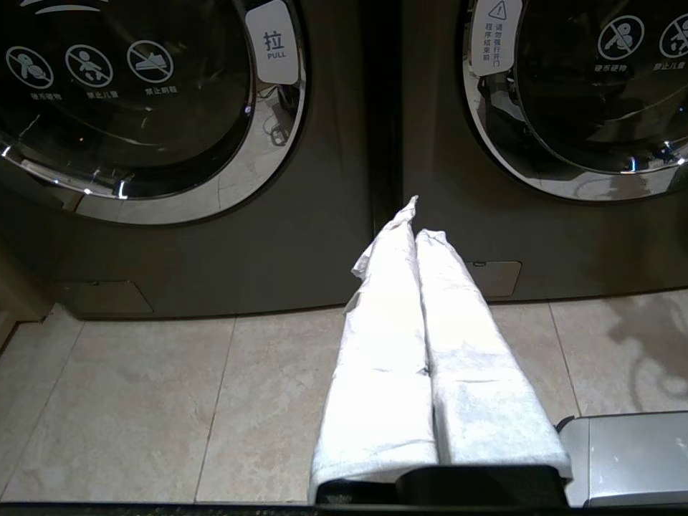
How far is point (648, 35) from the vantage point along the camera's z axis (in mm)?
552

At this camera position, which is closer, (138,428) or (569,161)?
(569,161)

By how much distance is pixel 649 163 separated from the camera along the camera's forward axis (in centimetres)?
68.5

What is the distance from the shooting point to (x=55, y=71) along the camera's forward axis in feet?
2.02

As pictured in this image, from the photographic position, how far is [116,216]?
775 millimetres

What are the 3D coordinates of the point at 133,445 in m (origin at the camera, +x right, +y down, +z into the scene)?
(-0.390, 0.350, 0.881)

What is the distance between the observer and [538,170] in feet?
2.29

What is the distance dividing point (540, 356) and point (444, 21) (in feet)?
2.14

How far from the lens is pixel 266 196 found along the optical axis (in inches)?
30.33

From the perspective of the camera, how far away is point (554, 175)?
0.70m

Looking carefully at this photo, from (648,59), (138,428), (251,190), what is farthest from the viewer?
(138,428)

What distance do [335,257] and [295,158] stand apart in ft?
0.80

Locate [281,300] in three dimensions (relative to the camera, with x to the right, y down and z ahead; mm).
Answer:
(-129, 89, 990)

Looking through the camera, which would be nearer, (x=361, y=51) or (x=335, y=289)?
(x=361, y=51)

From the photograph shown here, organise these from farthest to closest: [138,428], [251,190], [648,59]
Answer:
[138,428]
[251,190]
[648,59]

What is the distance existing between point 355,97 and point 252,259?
0.37m

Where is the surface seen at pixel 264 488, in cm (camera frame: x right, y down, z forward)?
(-13.5, 39.8, 80.4)

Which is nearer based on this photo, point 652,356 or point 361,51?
point 361,51

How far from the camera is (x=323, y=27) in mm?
580

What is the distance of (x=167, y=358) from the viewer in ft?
3.25

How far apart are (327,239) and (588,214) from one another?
462 millimetres

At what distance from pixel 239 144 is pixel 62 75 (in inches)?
9.19

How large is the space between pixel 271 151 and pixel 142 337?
0.57 m
